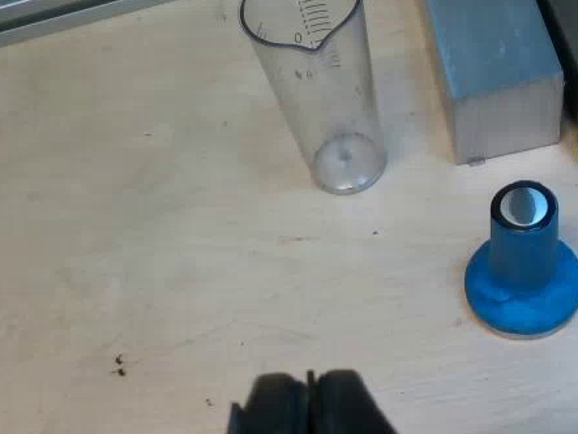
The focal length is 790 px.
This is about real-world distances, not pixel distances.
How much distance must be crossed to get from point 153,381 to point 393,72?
21.7cm

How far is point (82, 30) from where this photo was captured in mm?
541

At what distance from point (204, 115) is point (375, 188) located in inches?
4.73

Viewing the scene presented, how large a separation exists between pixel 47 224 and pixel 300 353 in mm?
176

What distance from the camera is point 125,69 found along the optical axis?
50.9 cm

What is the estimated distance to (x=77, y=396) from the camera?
1.262 feet

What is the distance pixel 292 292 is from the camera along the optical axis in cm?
38.9

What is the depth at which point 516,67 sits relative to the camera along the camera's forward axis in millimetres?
368

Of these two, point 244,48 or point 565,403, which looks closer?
point 565,403

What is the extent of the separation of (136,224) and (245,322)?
9.4 centimetres

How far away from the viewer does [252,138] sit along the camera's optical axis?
45.1 cm

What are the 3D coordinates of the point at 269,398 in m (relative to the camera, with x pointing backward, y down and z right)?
(-0.103, 0.024, -0.003)

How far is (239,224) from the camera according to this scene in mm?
420

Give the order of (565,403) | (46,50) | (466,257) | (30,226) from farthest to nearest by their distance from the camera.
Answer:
(46,50)
(30,226)
(466,257)
(565,403)

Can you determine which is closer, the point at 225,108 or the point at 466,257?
the point at 466,257

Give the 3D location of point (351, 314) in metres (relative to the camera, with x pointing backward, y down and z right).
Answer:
(-0.374, 0.047, 0.030)

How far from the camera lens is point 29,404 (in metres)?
0.389

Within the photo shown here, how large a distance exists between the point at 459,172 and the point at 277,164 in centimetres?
9.9

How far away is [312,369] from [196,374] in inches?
2.25

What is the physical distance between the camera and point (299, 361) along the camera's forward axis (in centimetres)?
36.7

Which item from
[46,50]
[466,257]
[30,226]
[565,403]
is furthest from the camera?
[46,50]

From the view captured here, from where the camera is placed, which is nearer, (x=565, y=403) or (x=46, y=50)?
(x=565, y=403)

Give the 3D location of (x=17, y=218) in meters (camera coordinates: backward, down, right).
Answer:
(-0.461, 0.001, -0.157)
